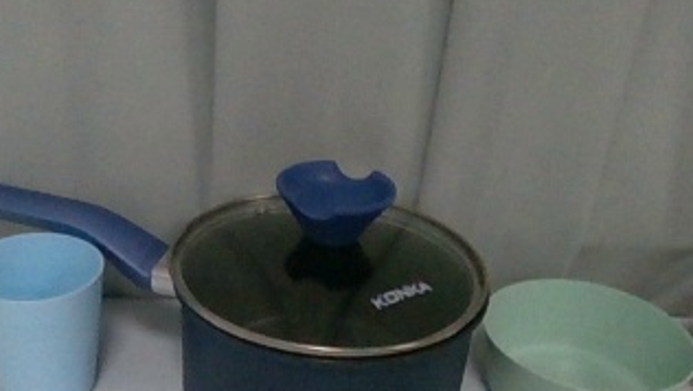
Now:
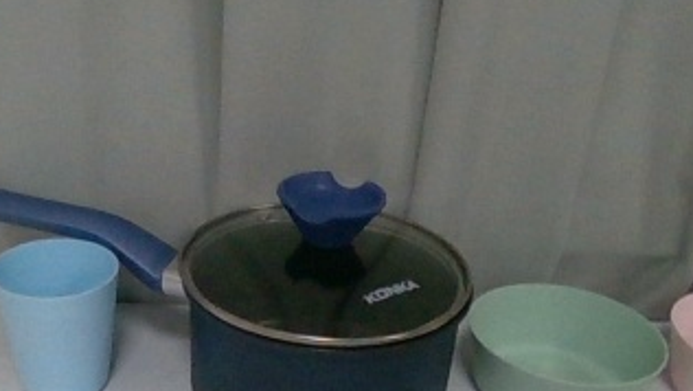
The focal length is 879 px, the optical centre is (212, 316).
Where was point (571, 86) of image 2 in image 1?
[597, 67]
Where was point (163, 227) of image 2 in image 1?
[152, 219]
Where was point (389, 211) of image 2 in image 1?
[398, 203]
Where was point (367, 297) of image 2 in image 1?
[375, 301]
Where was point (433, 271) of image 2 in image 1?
[446, 270]
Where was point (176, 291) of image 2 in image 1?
[166, 289]
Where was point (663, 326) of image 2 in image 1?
[689, 323]
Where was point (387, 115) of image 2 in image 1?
[395, 98]
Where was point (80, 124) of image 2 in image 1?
[61, 108]
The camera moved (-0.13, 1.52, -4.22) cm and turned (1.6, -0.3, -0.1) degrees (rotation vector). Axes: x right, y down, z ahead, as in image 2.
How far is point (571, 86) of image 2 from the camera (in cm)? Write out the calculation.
Match in image 1: (597, 67)
Lens distortion: small
Corrected for the turn = (597, 67) rotated by (-1.6, 0.3, 0.1) degrees = (600, 93)
Parallax in x = 600 - 571 = 29 px
Pixels from centre = 600 - 212 = 388 px
Depth = (focal length * move right - pixels from centre * move ahead) / parallax = (879 * (-0.13) - 388 * (-4.22)) / 29 = (-114.27 - (-1637.36)) / 29 = 1523.09 / 29 = 52.5 cm
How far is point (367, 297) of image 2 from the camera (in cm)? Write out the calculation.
Match in image 1: (375, 301)
Lens distortion: small
Corrected for the turn = (375, 301) rotated by (-1.6, 0.3, 0.1) degrees = (380, 326)
Parallax in y = 326 - 297 = 29 px
Pixels from centre = 326 - 316 = 10 px
Depth = (focal length * move down - pixels from centre * move ahead) / parallax = (879 * 1.52 - 10 * (-4.22)) / 29 = (1336.08 - (-42.2)) / 29 = 1378.28 / 29 = 47.5 cm
